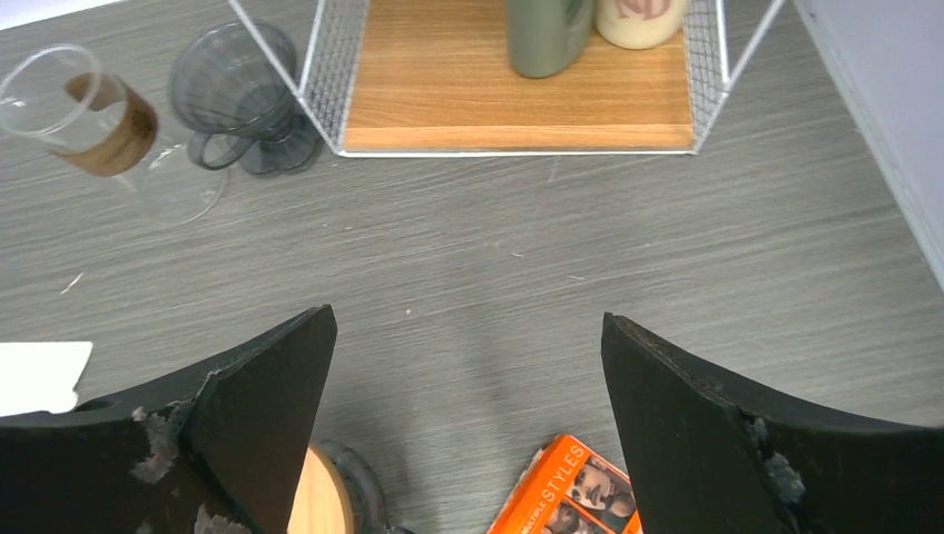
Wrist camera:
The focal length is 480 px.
Query: quick check: the handle seen at (198, 144) left or right of the tool tip
Result: Left.
Query: Would the gripper still be short of the handle seen at (198, 144) after advancing 50 centimetres in the direction it points? (yes/no)
Result: No.
Query: Could you estimate how far the orange box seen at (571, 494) is from the fingertips of the gripper, in cm?
Result: Approximately 20.4 centimetres.
